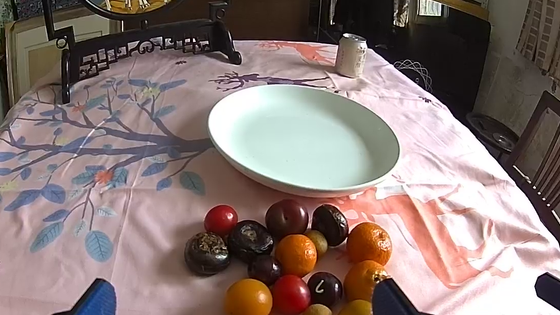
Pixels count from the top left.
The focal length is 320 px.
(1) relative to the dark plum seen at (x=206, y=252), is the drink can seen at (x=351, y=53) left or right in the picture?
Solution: right
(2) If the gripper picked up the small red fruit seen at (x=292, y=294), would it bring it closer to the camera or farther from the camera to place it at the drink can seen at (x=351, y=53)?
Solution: farther
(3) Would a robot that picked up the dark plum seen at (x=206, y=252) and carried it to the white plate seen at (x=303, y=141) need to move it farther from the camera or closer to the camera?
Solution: farther
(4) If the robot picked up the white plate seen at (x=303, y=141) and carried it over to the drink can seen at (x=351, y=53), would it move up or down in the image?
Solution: up
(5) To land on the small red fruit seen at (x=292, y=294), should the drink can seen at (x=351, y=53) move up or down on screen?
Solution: down
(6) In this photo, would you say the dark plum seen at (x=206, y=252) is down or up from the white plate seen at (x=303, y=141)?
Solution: down
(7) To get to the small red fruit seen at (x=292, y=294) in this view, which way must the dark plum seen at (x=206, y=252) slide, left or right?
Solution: right
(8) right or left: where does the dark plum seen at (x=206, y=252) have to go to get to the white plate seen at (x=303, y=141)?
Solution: right
